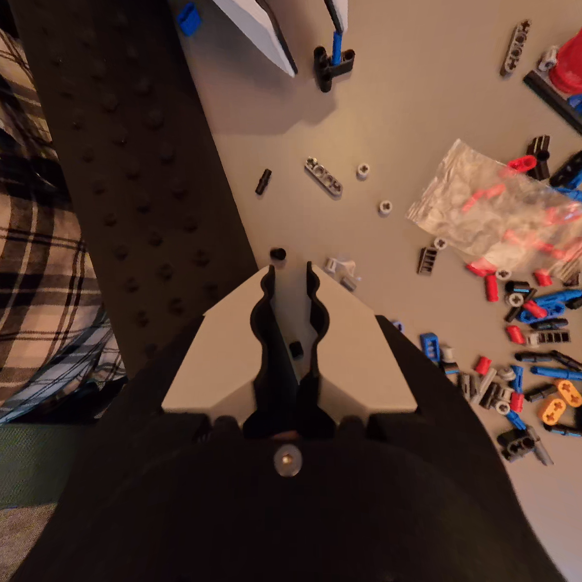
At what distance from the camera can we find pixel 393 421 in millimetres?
60

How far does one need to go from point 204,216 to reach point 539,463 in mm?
244

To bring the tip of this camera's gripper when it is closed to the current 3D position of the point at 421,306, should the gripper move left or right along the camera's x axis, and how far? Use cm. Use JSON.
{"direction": "right", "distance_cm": 8.0}

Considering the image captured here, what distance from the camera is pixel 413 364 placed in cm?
7.5

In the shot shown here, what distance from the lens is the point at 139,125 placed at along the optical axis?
0.15 m

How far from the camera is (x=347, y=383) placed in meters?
0.07

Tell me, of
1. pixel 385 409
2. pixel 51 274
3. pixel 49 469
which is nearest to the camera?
pixel 385 409

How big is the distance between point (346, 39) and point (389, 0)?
0.112 ft

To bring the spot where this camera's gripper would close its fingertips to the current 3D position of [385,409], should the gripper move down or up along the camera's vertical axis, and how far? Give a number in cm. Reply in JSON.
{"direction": "down", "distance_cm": 4.5}

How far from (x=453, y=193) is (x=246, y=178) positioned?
0.13 metres

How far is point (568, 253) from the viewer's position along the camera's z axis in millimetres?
135

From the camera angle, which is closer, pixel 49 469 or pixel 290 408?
pixel 290 408

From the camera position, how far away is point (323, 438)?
0.15 meters

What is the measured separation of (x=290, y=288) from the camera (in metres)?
0.16

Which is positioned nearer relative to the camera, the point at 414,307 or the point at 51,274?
the point at 414,307

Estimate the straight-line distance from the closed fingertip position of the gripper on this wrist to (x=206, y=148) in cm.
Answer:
9.2

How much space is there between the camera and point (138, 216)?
148 millimetres

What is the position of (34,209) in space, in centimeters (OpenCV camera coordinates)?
(-16.8, -5.3, 16.1)

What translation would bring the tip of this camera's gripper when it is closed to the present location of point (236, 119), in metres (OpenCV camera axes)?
(-0.037, -0.100, 0.011)

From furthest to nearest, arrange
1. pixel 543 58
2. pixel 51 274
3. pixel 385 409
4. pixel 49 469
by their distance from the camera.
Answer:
pixel 49 469 → pixel 51 274 → pixel 543 58 → pixel 385 409

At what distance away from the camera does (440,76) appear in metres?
0.15

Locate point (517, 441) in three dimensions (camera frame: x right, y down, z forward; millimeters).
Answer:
(128, 85, 137)

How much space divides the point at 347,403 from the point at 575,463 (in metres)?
0.18

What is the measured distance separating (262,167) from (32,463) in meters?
0.40

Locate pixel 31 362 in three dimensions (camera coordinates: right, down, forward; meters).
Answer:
(-0.191, 0.053, 0.179)

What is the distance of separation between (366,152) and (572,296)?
0.473 feet

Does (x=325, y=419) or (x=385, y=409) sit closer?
(x=385, y=409)
